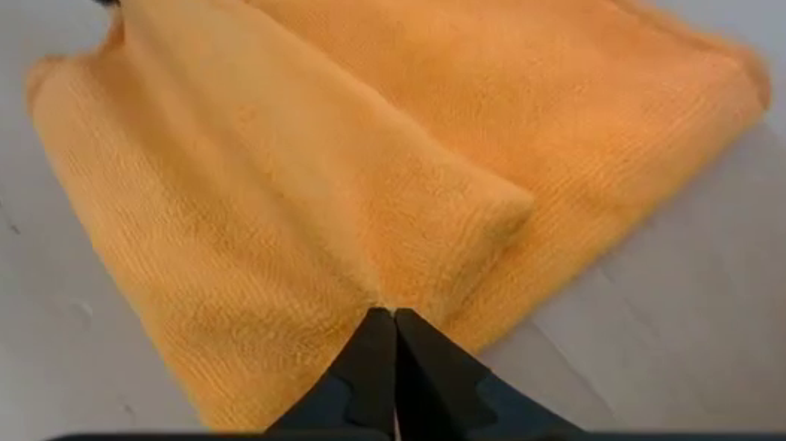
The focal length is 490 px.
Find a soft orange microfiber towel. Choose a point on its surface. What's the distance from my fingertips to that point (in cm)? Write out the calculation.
Where the fingertips would meet: at (399, 335), depth ~ 10.9 cm
Soft orange microfiber towel: at (281, 209), depth ~ 14.0 cm
Ahead = object depth - fingertip depth = 14.0 - 10.9 = 3.1 cm
Right of the fingertips ~ -3.1 cm
Down from the fingertips ~ -3.1 cm
Total distance = sqrt(ahead**2 + right**2 + down**2) = sqrt(3.1**2 + (-3.1)**2 + (-3.1)**2) = 5.4 cm
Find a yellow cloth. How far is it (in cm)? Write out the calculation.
Pixel: (290, 179)
Edges: (92, 242), (681, 28)
Size in pixels = sqrt((681 - 92)**2 + (242 - 28)**2) = 627 px
True size ~ 19.1 cm
Distance = focal length * true size / size in pixels = 490 * 19.1 / 627 = 14.9 cm
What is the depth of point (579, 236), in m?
0.14
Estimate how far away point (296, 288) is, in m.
0.13
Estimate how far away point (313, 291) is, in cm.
13.3
